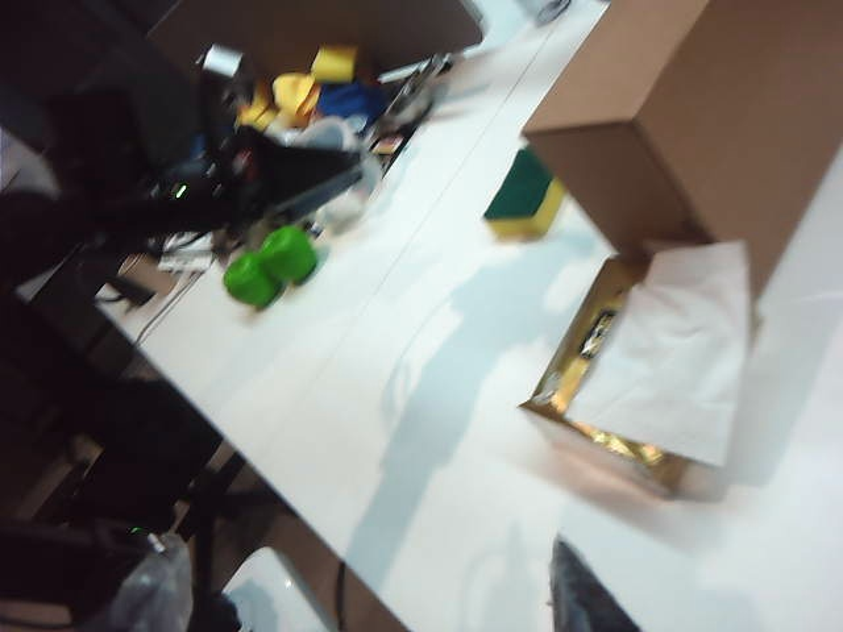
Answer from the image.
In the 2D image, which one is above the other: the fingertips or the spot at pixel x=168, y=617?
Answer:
the fingertips
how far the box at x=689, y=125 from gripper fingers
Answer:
31.0 centimetres
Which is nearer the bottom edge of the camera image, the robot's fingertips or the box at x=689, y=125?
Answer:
the robot's fingertips
